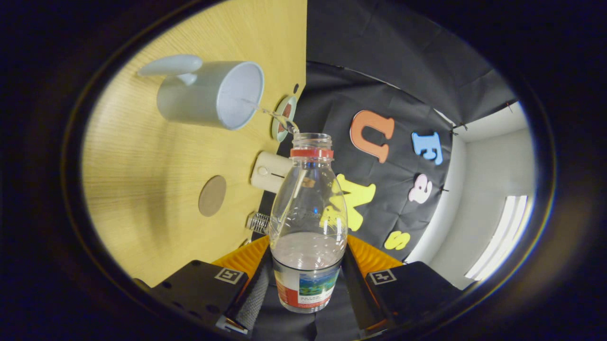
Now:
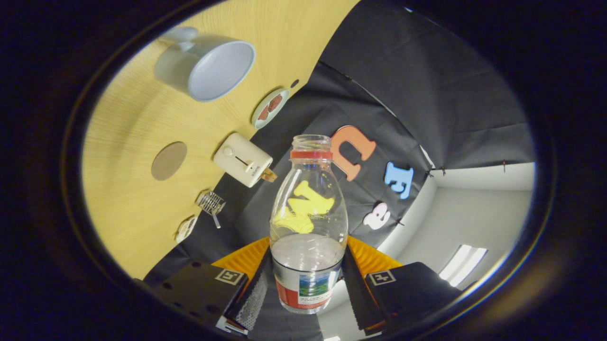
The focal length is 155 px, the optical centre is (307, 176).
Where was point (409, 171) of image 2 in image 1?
[434, 136]
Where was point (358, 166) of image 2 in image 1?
[386, 146]
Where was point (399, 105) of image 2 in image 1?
[397, 77]
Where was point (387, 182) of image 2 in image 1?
[418, 152]
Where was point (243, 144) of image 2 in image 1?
[274, 159]
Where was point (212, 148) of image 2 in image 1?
[247, 172]
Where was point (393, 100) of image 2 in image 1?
[389, 74]
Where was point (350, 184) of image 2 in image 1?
[384, 166]
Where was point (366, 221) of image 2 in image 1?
[411, 197]
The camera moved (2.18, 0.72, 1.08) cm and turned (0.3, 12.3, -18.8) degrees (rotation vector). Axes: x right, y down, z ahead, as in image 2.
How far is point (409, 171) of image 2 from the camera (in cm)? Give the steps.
Match in image 1: (434, 136)
Lens distortion: too large to triangulate
Estimated depth ≈ 111.9 cm
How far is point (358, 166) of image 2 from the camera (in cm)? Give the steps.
Match in image 1: (386, 146)
Lens distortion: too large to triangulate
Estimated depth ≈ 97.5 cm
